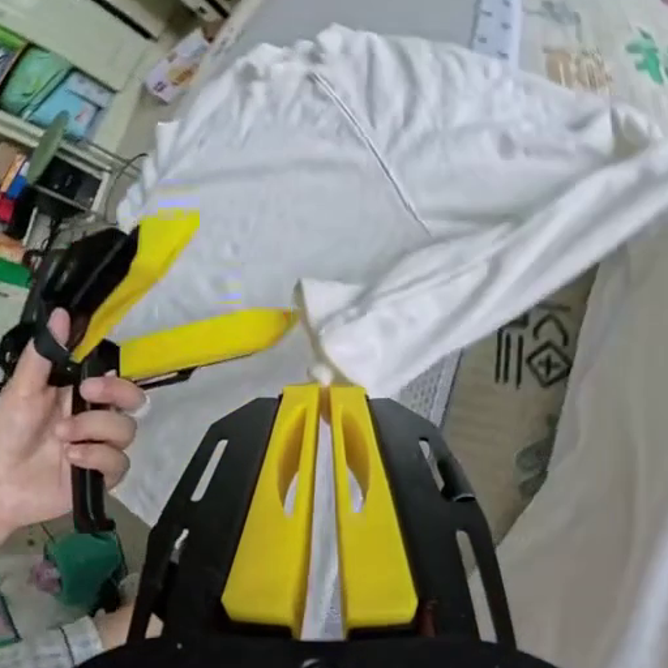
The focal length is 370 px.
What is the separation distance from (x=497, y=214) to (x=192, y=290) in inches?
14.16

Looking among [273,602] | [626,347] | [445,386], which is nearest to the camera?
[273,602]

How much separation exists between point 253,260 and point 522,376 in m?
0.303

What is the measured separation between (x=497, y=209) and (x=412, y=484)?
305mm

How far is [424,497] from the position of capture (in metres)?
0.074

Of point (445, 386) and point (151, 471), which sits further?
point (151, 471)

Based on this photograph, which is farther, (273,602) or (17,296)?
(17,296)

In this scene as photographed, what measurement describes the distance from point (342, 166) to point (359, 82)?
0.135m

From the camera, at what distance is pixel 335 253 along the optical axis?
0.365 m

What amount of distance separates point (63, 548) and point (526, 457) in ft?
5.116

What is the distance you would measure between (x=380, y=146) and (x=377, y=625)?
413mm

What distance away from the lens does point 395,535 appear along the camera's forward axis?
0.216 ft

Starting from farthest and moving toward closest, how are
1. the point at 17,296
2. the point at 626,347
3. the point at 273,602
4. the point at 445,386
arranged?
the point at 17,296
the point at 445,386
the point at 626,347
the point at 273,602

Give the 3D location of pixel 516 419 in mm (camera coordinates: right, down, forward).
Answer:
(149, 65, 272)

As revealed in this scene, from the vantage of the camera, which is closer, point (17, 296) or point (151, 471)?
point (151, 471)

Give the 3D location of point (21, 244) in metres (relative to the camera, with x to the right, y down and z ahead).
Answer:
(-1.850, -0.618, 1.708)

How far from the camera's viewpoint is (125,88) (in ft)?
5.753

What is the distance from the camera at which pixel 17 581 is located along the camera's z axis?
3.393ft

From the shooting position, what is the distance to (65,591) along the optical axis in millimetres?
924

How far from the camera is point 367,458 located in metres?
0.087

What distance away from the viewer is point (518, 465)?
0.262 metres

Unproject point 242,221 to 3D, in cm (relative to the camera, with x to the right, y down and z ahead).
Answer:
(-11.1, -14.1, 43.7)

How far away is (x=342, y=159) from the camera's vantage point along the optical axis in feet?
1.285
